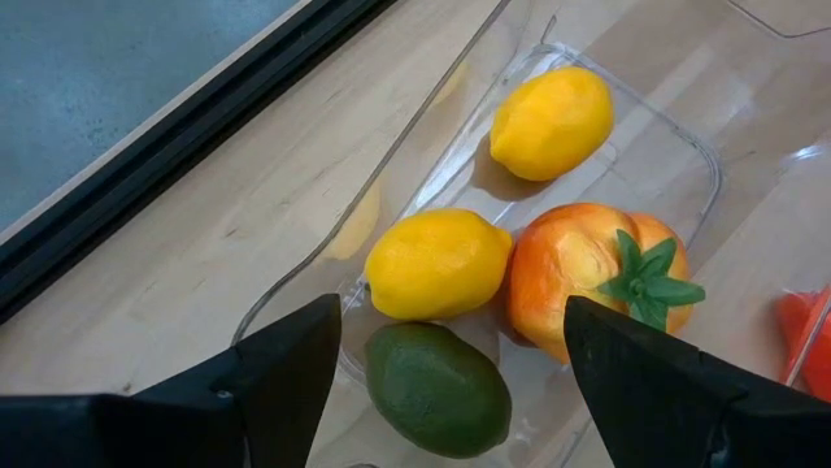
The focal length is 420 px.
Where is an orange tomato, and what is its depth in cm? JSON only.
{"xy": [584, 278], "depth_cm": 17.0}
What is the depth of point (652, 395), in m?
0.071
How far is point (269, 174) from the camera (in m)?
0.238
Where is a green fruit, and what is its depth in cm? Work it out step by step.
Position in the image: (435, 389)
Opposite edges: (367, 342), (505, 438)
Size in the image = sqrt((505 - 367)^2 + (438 - 342)^2) = 168 px
Physical size: about 8.0 cm
Distance from the camera = focal length * physical size / size in the image = 420 * 8.0 / 168 = 20.0 cm
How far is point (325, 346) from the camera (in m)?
0.091
